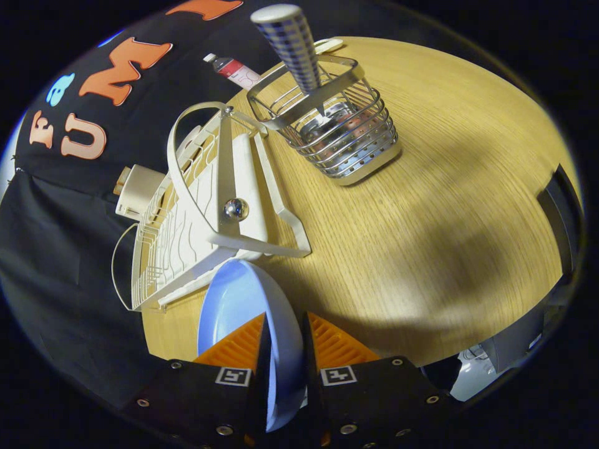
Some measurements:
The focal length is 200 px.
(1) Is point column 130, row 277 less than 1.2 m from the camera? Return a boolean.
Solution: true
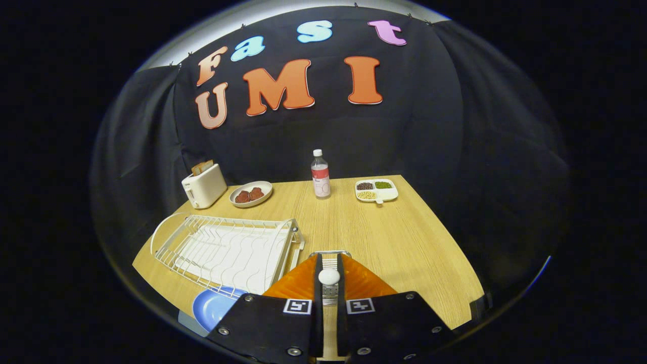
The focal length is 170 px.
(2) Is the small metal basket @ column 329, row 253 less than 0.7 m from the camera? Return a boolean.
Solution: true
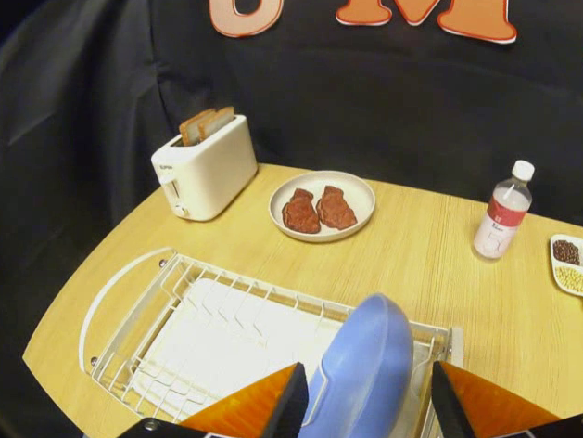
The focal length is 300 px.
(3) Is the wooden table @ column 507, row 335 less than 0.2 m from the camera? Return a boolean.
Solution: false
